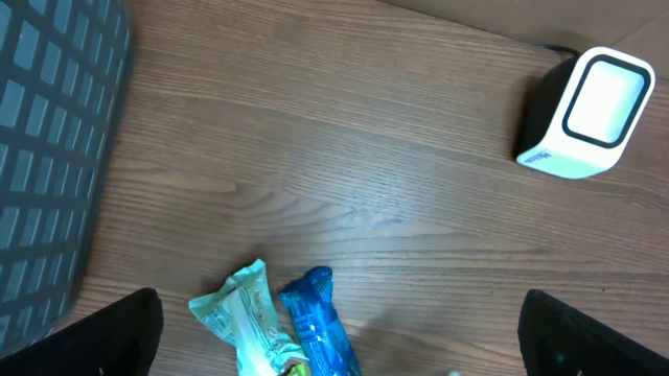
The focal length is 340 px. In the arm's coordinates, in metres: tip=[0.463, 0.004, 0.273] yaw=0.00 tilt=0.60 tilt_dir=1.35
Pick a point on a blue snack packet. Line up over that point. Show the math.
Blue snack packet: pixel (305, 297)
Going straight down, the gripper lands at: (296, 252)
Error right in the picture ≈ 0.008 m
Error up in the picture ≈ -0.042 m
Picture right, in the arm's axes = (cos(yaw), sin(yaw)) = (cos(0.00), sin(0.00)) = (1.000, 0.000)
Picture up, in the arm's axes = (-sin(yaw), cos(yaw)) = (0.000, 1.000)
Move = error right × picture right + error up × picture up = 0.008 × (1.000, 0.000) + (-0.042) × (0.000, 1.000) = (0.008, -0.042) m
Goal = tip + move = (0.463, 0.004) + (0.008, -0.042) = (0.471, -0.038) m
Length of the move = √(0.008² + (-0.042)²) = 0.043 m
Lined up already (within 0.02 m)? 0.043 ≥ 0.02, so no
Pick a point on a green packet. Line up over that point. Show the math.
Green packet: pixel (235, 311)
Going straight down, the gripper lands at: (296, 252)
Error right in the picture ≈ -0.057 m
Error up in the picture ≈ -0.052 m
Picture right, in the arm's axes = (cos(yaw), sin(yaw)) = (cos(0.00), sin(0.00)) = (1.000, 0.000)
Picture up, in the arm's axes = (-sin(yaw), cos(yaw)) = (0.000, 1.000)
Move = error right × picture right + error up × picture up = -0.057 × (1.000, 0.000) + (-0.052) × (0.000, 1.000) = (-0.057, -0.052) m
Goal = tip + move = (0.463, 0.004) + (-0.057, -0.052) = (0.406, -0.048) m
Length of the move = √((-0.057)² + (-0.052)²) = 0.077 m
Lined up already (within 0.02 m)? 0.077 ≥ 0.02, so no
